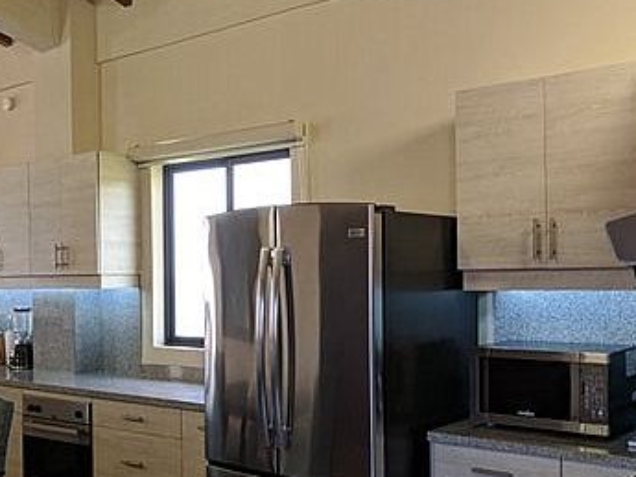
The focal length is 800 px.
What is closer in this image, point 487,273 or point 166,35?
point 487,273

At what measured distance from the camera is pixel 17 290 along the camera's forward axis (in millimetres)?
5389

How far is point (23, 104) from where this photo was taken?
5.47 m

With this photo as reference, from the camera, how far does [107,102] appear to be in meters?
4.99

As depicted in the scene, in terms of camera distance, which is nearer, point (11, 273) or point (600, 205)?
point (600, 205)

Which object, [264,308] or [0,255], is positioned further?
[0,255]

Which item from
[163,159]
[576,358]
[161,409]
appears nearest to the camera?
[576,358]

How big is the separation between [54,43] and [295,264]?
112 inches

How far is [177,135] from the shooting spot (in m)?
4.63

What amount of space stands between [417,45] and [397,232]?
45.9 inches

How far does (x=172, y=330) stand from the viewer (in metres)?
4.80

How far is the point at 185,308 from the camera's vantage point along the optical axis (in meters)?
4.78

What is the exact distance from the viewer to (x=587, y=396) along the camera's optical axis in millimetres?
2824

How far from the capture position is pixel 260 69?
14.1ft

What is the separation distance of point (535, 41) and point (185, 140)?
1978mm

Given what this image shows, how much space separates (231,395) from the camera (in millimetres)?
3188

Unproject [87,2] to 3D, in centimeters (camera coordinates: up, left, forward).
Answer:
(147, 144, 500)

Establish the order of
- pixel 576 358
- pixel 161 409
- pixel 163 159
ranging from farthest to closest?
pixel 163 159 > pixel 161 409 > pixel 576 358

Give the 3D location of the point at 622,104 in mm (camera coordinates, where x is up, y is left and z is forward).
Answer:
(453, -1026, 2823)

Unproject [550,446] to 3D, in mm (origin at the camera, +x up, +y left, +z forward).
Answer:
(-700, -776, 2729)

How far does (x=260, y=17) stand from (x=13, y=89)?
219cm

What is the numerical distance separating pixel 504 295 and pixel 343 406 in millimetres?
946

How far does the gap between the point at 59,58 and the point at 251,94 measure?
1.46m
